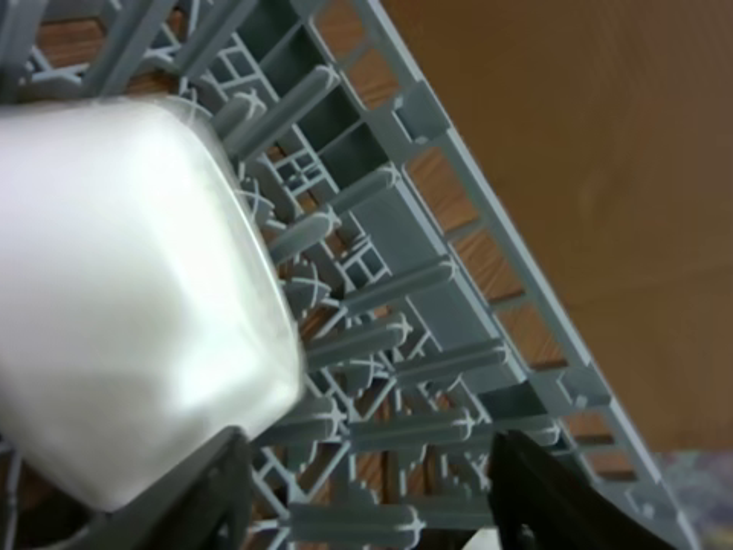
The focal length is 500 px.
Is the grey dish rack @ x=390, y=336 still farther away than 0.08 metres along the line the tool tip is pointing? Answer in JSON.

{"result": true}

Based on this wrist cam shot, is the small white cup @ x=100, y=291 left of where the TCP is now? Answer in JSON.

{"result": true}

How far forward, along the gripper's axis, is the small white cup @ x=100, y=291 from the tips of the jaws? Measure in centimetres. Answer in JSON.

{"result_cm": 1.9}

